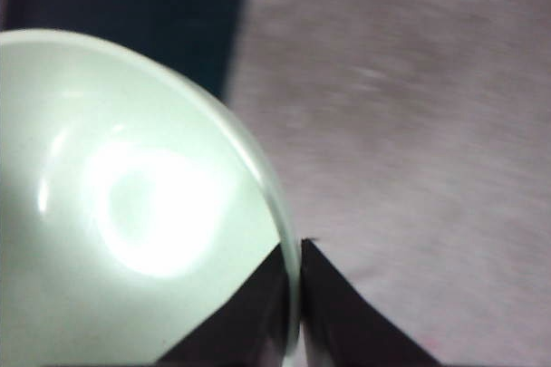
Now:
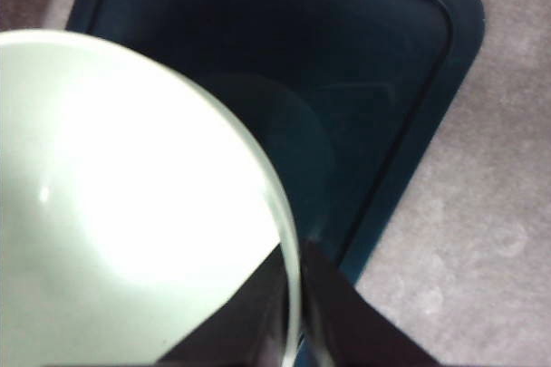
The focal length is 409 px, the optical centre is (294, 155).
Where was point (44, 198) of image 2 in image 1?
moved
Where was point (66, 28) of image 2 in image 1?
[19, 25]
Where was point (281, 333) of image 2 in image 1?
on the gripper
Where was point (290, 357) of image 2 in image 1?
moved
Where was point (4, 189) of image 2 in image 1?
out of view
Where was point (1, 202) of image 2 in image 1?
out of view
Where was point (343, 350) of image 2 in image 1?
on the gripper
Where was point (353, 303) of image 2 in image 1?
on the gripper
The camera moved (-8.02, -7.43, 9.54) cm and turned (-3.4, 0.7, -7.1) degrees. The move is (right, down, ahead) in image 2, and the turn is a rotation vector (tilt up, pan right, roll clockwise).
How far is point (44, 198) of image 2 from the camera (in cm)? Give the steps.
Match in image 1: it moved, so can't triangulate
Estimated depth ≈ 15.2 cm
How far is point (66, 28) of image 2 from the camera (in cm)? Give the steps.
Match in image 1: (19, 25)
Lens distortion: small
Without the rotation = (19, 25) rotated by (3.4, -0.7, 7.1) degrees = (25, -38)
Shift in y = -38 - 28 = -66 px
Pixels from centre = -38 - 155 = -193 px
Depth = (focal length · move down - pixels from centre · move ahead) / shift = (409 · (-7.43) - (-193) · 9.54) / (-66) = (-3038.87 - (-1841.22)) / (-66) = -1197.65 / (-66) = 18.1 cm
